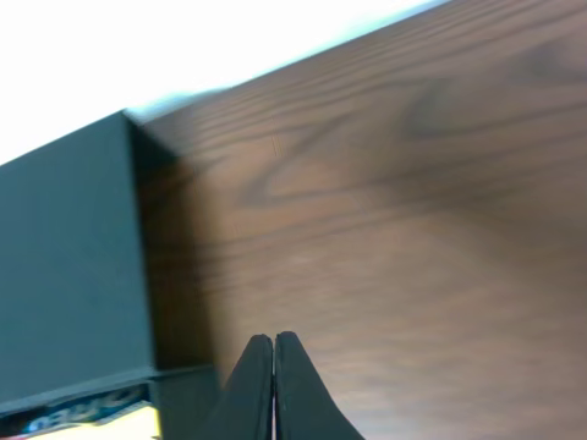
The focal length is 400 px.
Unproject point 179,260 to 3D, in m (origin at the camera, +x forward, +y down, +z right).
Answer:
(0.325, 0.034, -0.095)

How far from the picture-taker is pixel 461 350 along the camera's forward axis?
0.256 meters

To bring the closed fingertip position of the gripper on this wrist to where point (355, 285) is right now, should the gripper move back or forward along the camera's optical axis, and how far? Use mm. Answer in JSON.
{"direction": "forward", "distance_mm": 188}

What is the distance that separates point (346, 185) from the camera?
11.93 inches

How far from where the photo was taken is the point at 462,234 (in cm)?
27.3

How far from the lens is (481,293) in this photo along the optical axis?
0.857 feet

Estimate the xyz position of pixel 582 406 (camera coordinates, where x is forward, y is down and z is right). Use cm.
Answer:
(23.4, 10.6, 16.3)

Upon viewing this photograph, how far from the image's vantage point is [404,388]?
26.0cm

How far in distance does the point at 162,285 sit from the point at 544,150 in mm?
298

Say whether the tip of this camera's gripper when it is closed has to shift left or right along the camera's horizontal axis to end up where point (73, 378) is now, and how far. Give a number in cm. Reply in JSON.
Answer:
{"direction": "left", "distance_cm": 12.7}

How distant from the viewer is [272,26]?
32.9 centimetres

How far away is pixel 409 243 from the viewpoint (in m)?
0.281

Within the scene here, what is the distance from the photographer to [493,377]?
0.249m

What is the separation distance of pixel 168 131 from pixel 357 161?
0.179 metres

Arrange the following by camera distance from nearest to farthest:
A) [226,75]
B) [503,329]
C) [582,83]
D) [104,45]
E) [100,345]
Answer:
[100,345], [503,329], [582,83], [104,45], [226,75]

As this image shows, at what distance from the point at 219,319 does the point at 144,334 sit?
3.27 inches

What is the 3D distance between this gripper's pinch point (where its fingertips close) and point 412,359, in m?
0.195

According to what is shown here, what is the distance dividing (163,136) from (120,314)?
0.187m

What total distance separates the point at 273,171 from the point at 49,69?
21.1cm

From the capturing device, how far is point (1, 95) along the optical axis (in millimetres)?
336

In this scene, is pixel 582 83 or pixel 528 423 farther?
pixel 582 83

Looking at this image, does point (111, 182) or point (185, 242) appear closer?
point (111, 182)

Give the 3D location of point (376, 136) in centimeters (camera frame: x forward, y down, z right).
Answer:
(30.6, -6.4, 6.2)

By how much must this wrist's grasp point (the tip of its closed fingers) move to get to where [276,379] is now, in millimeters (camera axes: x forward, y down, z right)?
(-24, -6, 3)

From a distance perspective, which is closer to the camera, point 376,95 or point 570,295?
point 570,295

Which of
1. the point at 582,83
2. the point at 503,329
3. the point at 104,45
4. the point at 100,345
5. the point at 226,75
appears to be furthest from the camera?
the point at 226,75

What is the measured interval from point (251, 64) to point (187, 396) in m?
0.278
